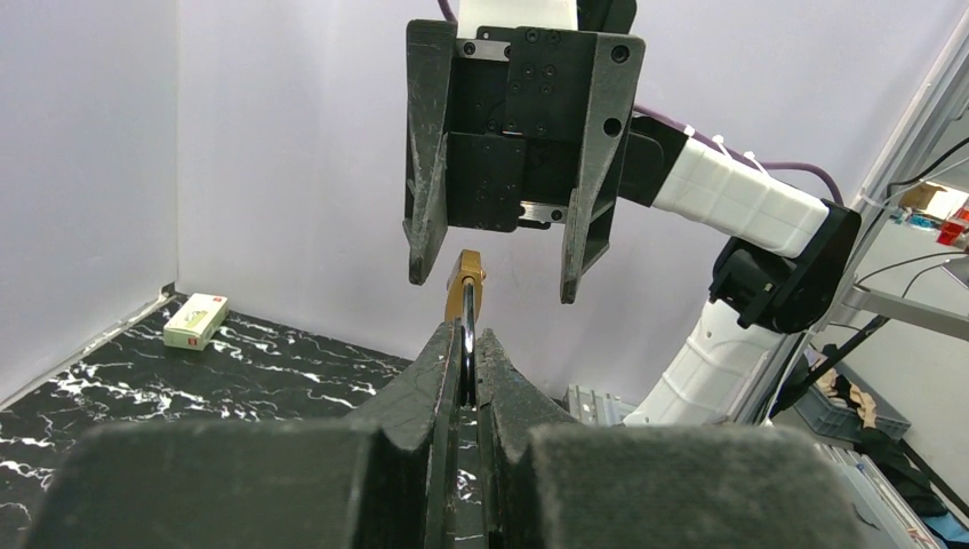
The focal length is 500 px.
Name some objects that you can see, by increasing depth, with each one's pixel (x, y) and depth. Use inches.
small green white box: [194, 324]; 29.8 in
black cloth: [912, 485]; 77.4 in
gray plastic crate: [827, 419]; 90.2 in

